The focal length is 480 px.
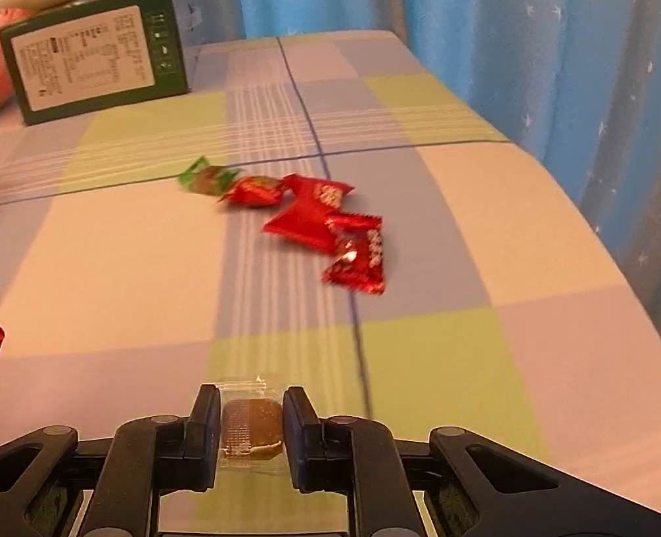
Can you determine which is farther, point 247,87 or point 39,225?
point 247,87

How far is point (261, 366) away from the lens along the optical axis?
23.3 cm

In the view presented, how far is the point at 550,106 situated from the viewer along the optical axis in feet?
2.482

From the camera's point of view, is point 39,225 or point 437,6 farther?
point 437,6

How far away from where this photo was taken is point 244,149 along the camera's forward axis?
1.293 feet

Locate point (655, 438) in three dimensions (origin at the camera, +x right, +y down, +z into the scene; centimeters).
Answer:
(16.0, 7.8, 18.9)

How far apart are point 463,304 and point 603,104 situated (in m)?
0.753

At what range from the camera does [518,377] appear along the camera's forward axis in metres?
0.223

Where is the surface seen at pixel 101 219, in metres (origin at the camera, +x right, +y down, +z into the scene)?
(-0.167, -0.037, 0.333)

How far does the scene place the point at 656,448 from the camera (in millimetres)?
185

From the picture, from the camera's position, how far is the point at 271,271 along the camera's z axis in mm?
286

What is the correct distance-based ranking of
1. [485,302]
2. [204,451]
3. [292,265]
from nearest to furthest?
1. [204,451]
2. [485,302]
3. [292,265]

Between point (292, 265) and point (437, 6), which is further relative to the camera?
point (437, 6)

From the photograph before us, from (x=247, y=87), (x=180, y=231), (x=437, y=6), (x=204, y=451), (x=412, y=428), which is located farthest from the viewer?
(x=437, y=6)

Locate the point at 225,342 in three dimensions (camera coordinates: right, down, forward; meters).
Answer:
(-0.053, 0.038, 0.246)

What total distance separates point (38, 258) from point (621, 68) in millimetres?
920

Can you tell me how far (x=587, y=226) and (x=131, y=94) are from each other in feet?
1.530

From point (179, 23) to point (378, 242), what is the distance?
1.173 ft

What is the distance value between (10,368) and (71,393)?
0.049 metres

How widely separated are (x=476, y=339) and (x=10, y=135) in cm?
53.6

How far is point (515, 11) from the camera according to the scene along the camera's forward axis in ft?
2.224

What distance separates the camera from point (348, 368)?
233 millimetres

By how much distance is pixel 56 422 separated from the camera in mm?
205
